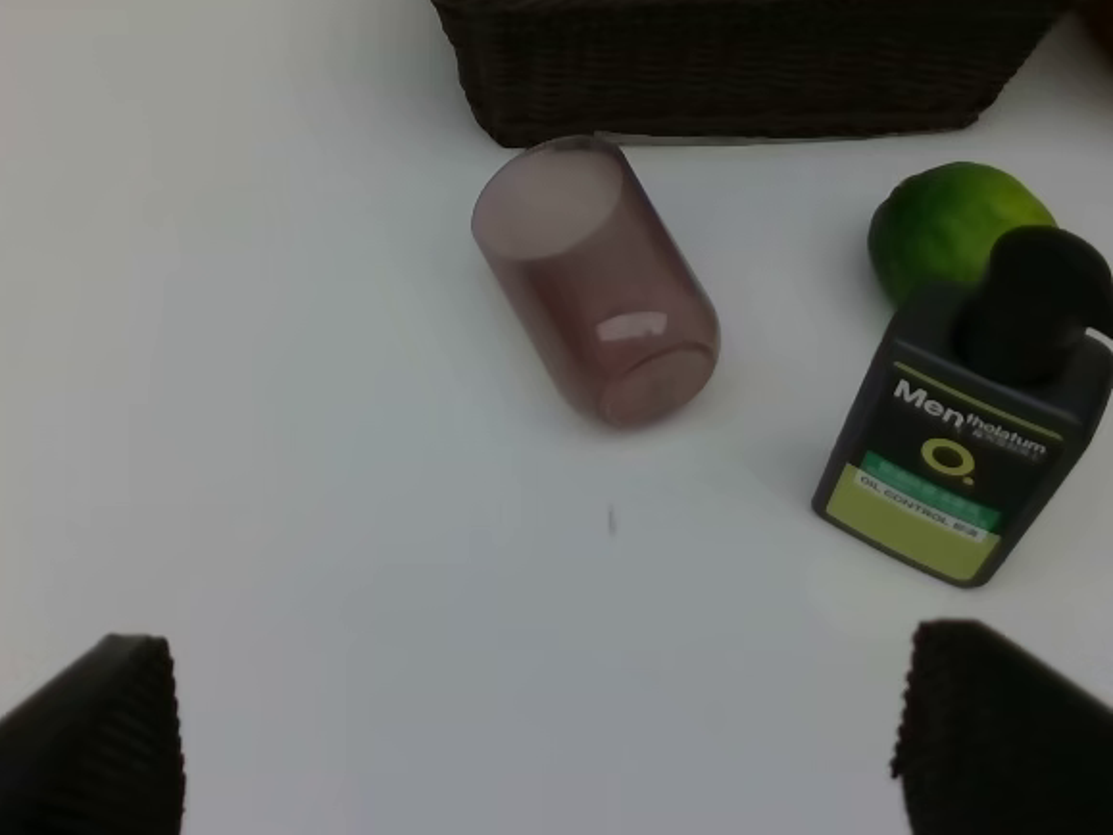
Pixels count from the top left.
Can u tell how long the mauve cup is
112 mm.
How wide is the mauve cup, for grasping purposes?
62 mm.
Which of the dark green bottle and the green fruit is at the front, depth-wise?
The dark green bottle.
quick check: the dark brown basket or the mauve cup closer to cam?
The mauve cup.
